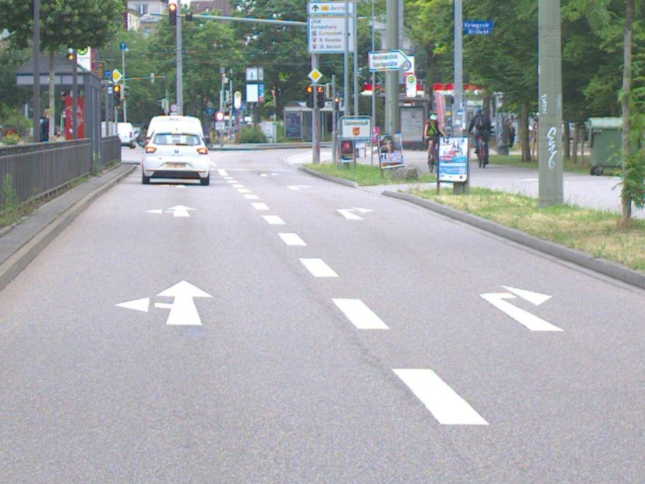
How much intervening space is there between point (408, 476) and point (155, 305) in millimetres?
9120

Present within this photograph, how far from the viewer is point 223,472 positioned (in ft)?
34.2

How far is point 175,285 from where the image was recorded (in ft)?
71.0

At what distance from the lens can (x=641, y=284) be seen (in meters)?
23.1

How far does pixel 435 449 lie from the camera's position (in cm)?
1130

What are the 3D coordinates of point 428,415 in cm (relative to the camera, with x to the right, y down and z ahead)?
(55, 90, 1270)

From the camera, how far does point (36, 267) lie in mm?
23144

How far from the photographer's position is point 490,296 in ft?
69.6

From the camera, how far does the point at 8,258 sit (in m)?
22.6

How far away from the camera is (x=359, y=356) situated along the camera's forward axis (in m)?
15.7

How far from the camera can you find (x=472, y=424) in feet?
40.5

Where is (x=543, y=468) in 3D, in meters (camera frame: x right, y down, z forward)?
(0.97, 0.99, 10.72)

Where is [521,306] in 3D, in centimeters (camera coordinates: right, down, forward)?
(166, 53, 2020)
